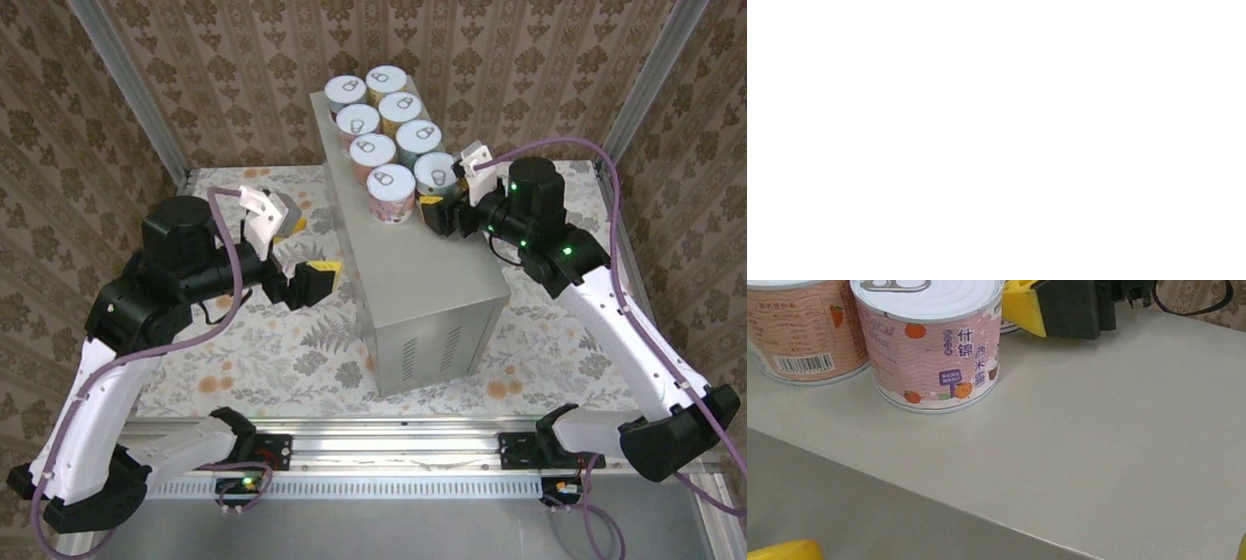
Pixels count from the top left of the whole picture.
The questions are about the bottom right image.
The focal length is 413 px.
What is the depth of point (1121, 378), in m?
0.253
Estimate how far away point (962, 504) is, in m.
0.186
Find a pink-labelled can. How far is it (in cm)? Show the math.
Position in the image: (929, 323)
Edges: (862, 326), (1000, 326)
Apparent size = 1000 - 862 = 138 px
True size ≈ 6.7 cm
Distance = focal length · true size / apparent size = 413 · 6.7 / 138 = 20.1 cm
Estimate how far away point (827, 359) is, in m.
0.225
